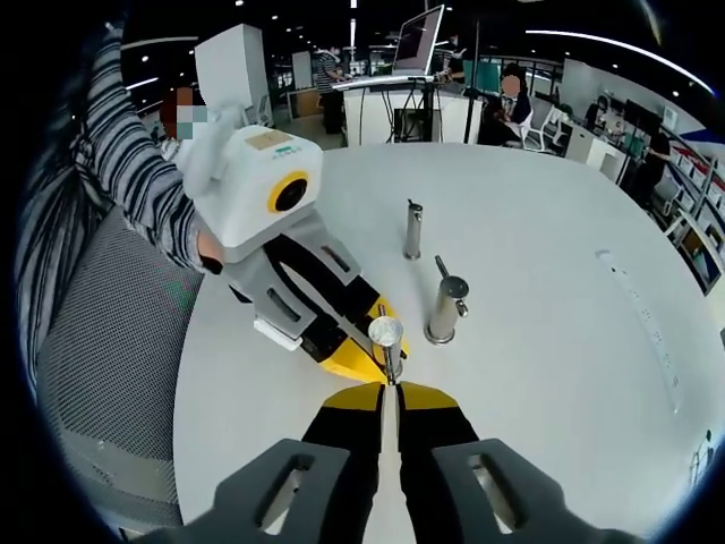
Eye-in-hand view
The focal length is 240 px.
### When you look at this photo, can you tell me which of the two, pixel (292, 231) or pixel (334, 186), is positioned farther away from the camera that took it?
Pixel (334, 186).

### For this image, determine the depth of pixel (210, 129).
About 78 millimetres.

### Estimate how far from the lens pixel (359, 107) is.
About 1578 millimetres.

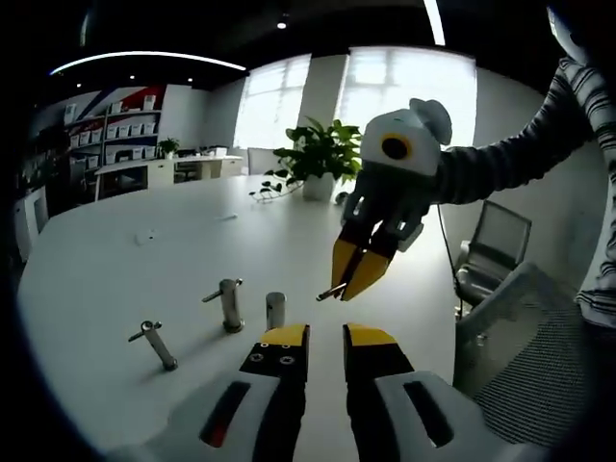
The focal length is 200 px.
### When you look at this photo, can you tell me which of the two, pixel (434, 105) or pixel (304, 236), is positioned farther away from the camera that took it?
Pixel (304, 236).

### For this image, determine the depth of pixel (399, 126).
About 140 millimetres.

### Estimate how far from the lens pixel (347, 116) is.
About 2475 millimetres.

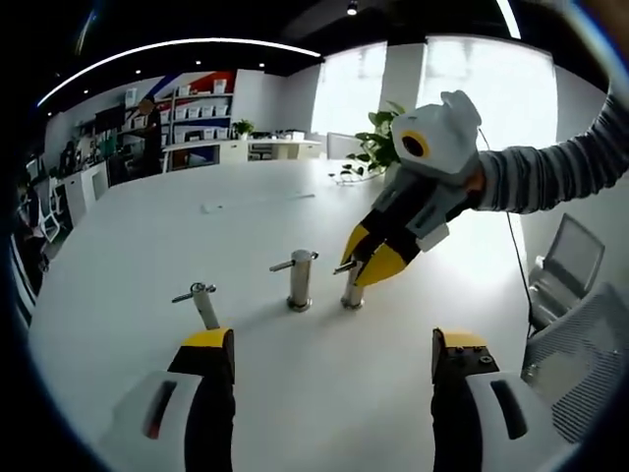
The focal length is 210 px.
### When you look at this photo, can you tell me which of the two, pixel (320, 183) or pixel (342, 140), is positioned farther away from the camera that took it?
Pixel (342, 140).

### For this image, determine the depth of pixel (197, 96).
About 3208 millimetres.

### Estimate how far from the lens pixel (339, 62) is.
About 3014 millimetres.

